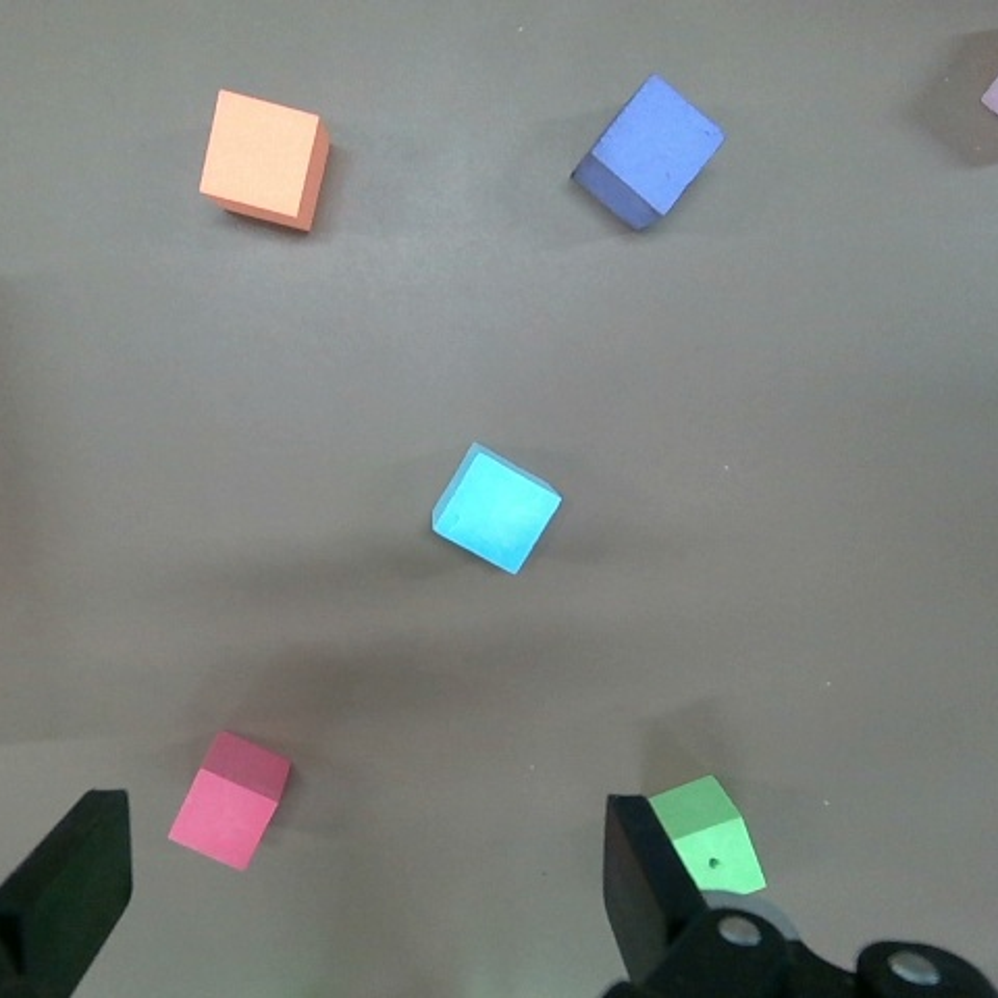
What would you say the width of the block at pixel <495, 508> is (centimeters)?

Roughly 6.7 centimeters.

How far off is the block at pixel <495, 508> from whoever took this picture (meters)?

Roughly 0.510 meters.

